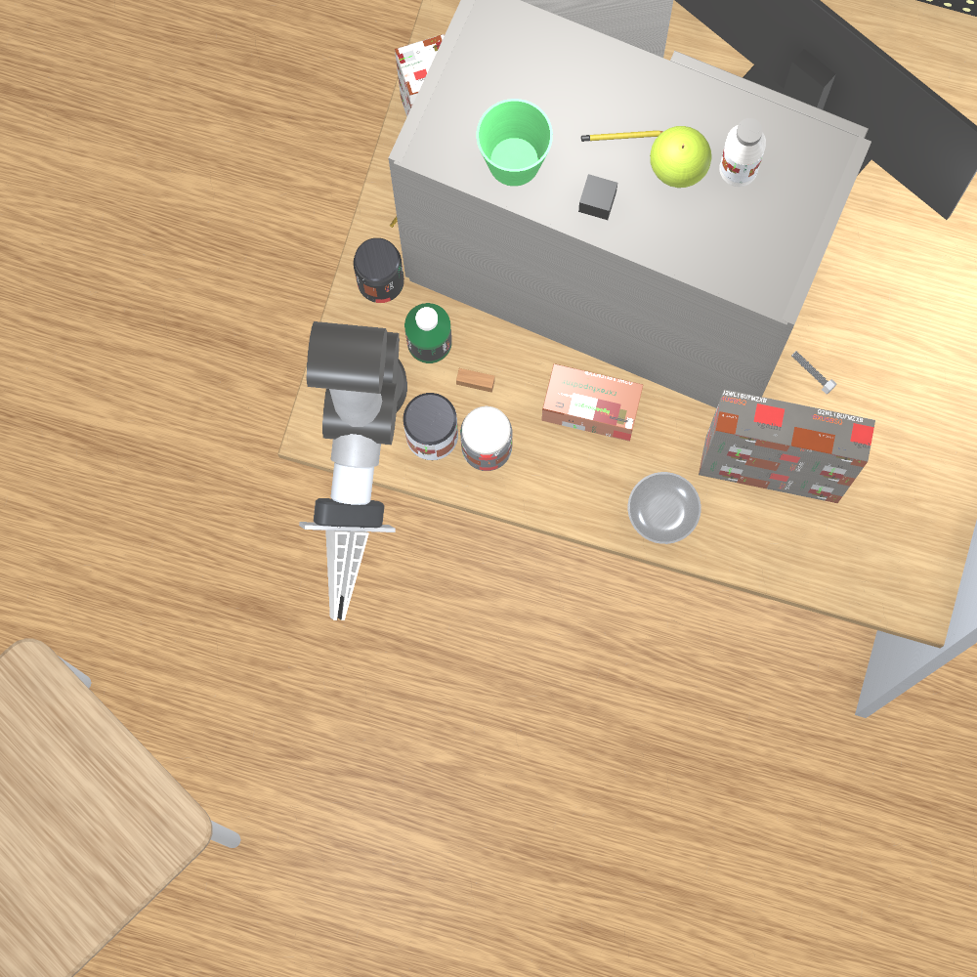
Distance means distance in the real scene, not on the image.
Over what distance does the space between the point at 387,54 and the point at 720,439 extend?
1.545 meters

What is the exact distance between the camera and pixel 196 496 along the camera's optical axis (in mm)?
4274

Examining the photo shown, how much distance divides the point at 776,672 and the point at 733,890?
0.383 m

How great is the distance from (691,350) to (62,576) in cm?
150.5

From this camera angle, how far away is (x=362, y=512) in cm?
325.1

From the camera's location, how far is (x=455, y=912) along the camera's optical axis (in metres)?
4.131

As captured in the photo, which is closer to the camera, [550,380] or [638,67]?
[638,67]

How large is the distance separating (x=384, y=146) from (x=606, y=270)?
619mm

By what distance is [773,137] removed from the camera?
2.957 m

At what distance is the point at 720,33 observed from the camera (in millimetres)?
3406

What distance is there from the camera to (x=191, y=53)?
443.5 centimetres

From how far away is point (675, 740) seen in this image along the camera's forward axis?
418.6cm

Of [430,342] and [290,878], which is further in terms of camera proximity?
[290,878]

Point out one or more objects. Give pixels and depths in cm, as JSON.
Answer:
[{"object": "box", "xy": [785, 446], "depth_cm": 312.8}, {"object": "pen", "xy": [620, 136], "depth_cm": 295.1}]

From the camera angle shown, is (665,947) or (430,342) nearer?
(430,342)

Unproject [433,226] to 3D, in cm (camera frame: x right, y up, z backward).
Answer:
(-7.2, 34.1, -314.4)

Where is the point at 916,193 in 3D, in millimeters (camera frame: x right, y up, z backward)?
(596, 410, -3364)

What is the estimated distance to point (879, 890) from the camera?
13.561 feet
